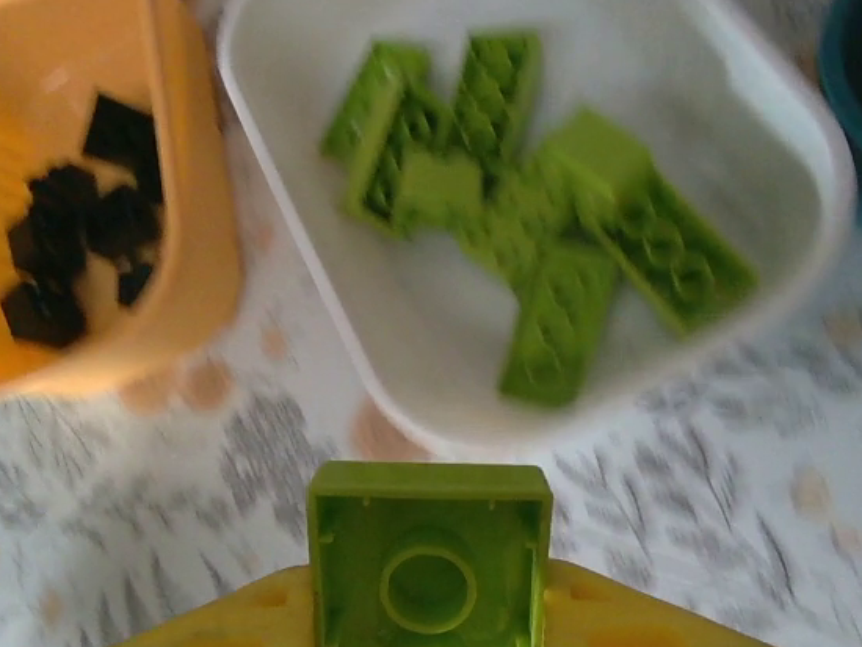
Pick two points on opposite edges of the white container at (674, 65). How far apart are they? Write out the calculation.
True size ≈ 16.3 cm
Opposite edges: (308, 261), (763, 41)
Apparent size = √((763 - 308)² + (261 - 41)²) = 505 px
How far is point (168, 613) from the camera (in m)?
0.294
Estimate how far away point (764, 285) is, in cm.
20.6
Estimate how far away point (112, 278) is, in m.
0.345
